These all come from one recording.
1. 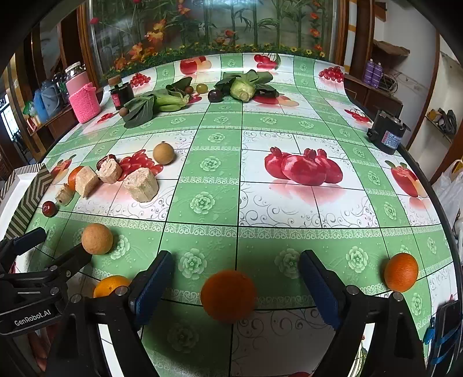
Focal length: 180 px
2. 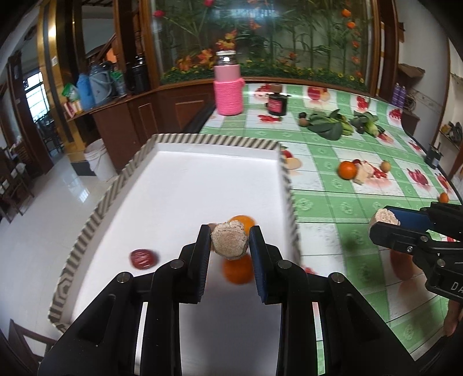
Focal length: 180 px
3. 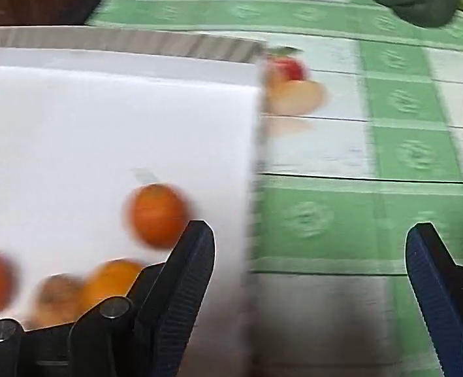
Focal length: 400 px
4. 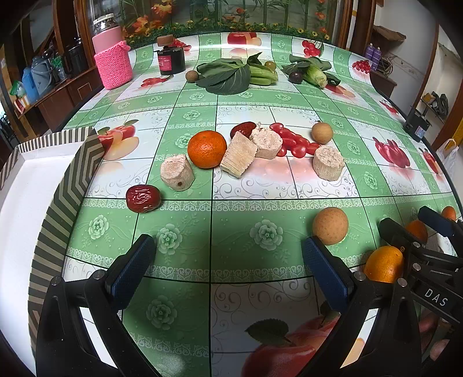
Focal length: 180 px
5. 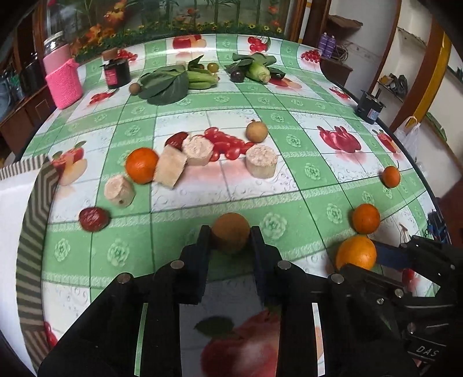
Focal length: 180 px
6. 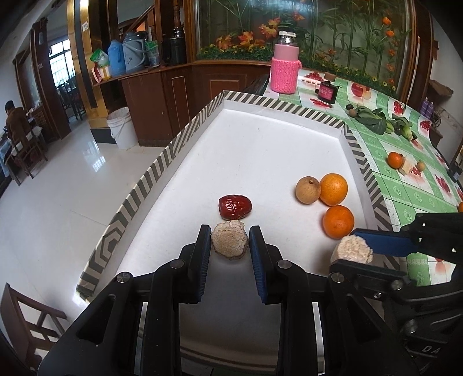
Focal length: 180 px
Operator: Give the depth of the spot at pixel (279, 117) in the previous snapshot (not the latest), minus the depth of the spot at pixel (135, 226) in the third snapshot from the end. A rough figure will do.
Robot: 12 cm
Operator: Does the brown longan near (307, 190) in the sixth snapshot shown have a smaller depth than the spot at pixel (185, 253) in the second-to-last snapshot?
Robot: Nope
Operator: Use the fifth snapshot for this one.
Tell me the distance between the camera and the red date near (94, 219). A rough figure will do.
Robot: 11 cm
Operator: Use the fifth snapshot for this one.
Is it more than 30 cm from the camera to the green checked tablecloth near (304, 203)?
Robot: Nope
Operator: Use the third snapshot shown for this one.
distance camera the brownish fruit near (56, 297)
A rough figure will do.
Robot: 16 cm
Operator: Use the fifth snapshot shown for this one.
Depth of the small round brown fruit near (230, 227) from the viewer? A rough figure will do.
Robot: 11 cm
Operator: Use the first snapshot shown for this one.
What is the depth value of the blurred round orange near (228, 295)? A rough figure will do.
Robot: 8 cm
